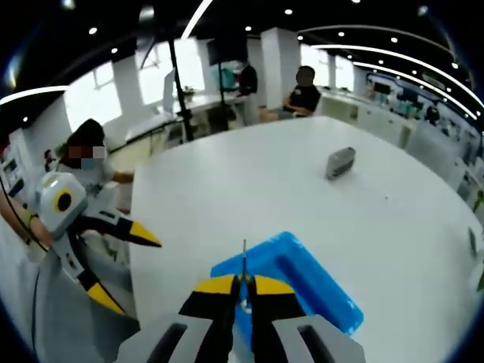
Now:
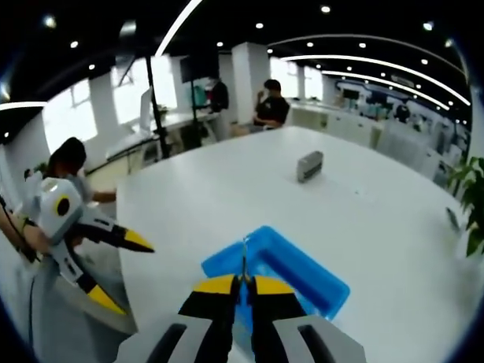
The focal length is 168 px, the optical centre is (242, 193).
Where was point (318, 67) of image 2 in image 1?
[349, 57]
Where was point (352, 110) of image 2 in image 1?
[383, 105]
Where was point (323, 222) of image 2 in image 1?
[348, 230]
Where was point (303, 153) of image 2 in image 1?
[335, 149]
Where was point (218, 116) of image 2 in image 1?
[246, 100]
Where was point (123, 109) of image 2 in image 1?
[148, 90]
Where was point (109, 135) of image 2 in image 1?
[133, 115]
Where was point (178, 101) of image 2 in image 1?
[205, 83]
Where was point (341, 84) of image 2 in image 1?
[373, 77]
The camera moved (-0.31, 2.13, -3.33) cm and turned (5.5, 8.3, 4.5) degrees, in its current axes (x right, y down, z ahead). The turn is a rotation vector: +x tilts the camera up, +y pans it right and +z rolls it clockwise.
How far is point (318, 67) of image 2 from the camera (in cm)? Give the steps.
Same point in image 1: (349, 57)
Lens distortion: too large to triangulate
Depth by eye ~ 422.7 cm
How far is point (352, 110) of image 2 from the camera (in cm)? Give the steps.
Same point in image 1: (383, 105)
Lens distortion: too large to triangulate
Depth by eye ~ 329.9 cm
